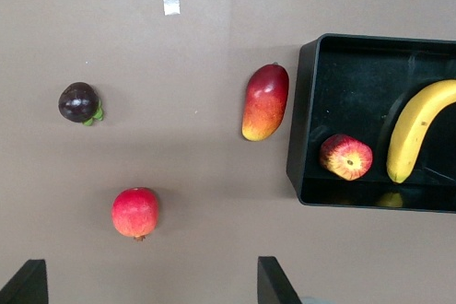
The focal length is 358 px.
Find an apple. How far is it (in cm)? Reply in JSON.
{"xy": [344, 156], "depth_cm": 53.8}
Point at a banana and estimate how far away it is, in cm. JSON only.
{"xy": [418, 127], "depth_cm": 54.4}
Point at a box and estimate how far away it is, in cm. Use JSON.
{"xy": [308, 127], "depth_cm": 50.1}
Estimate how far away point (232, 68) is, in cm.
57.1
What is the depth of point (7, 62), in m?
0.578
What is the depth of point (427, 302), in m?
0.649
